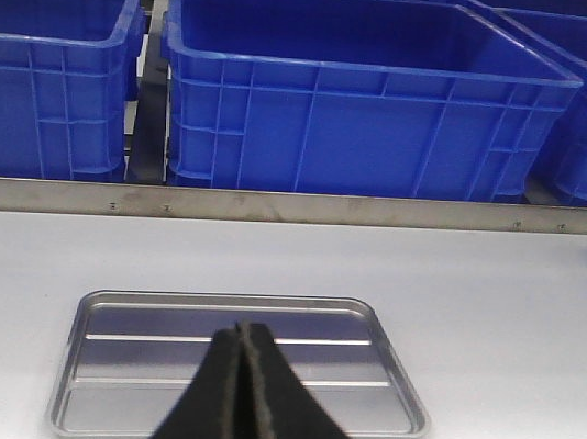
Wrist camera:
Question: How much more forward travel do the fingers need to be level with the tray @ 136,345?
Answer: 23.8 centimeters

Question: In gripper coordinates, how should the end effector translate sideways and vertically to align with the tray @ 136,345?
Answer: left: 7.4 centimeters, down: 15.2 centimeters

